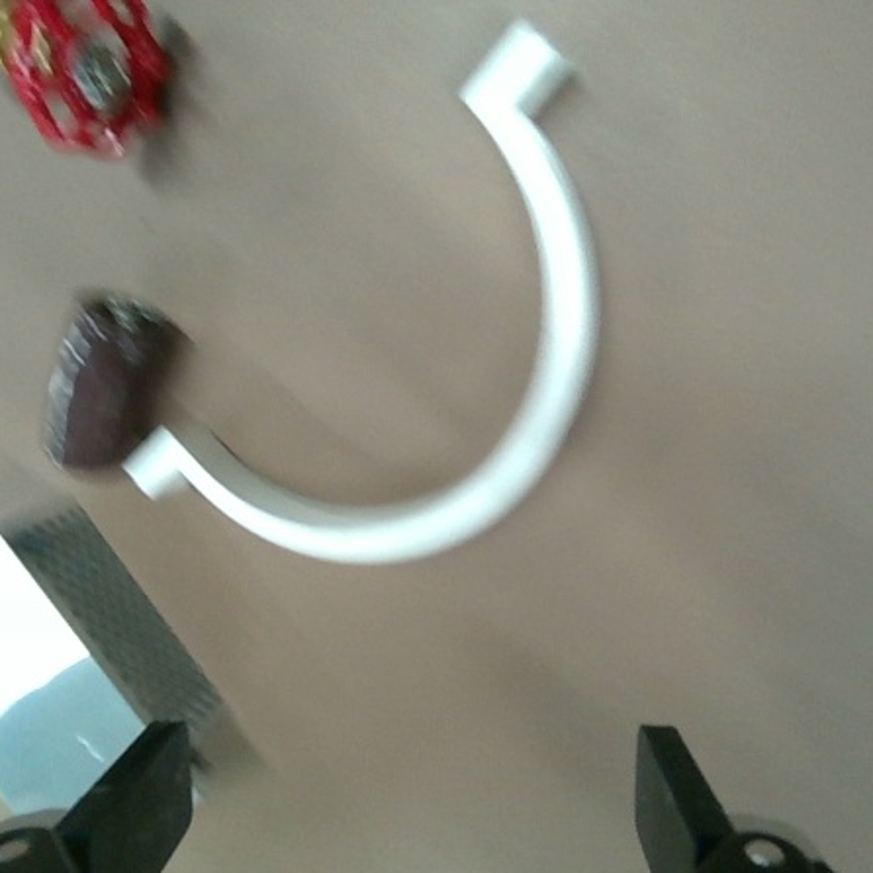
Tell me whether the red valve is above or below the gripper axis in the wrist view, and how far. Answer: 0.177 m up
Forward distance along the tool axis, fingertips to the red valve? Answer: 0.069 m
Left of the end effector or right of it, where's the red valve? Answer: left
